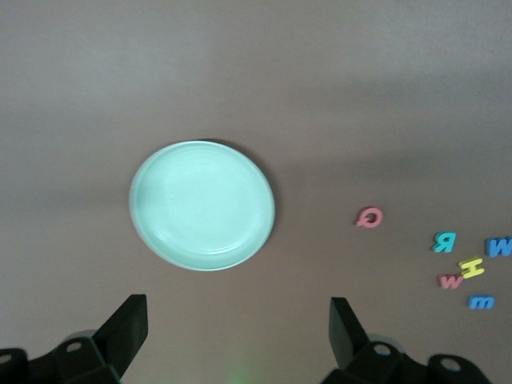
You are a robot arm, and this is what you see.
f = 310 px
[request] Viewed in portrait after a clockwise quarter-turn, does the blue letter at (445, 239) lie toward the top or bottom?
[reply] Bottom
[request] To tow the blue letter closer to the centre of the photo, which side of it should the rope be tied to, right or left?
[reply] Left
